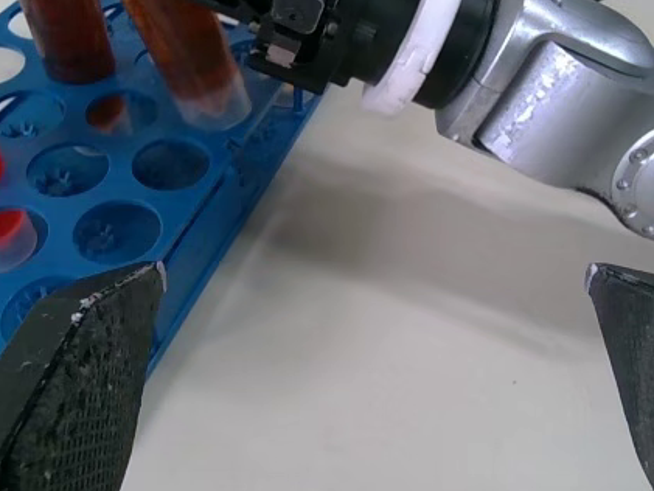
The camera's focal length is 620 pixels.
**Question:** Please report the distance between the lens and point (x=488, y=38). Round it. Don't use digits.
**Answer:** eighteen centimetres

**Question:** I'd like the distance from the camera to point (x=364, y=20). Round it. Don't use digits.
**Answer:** seventeen centimetres

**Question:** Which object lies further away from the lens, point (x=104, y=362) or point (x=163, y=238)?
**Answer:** point (x=163, y=238)

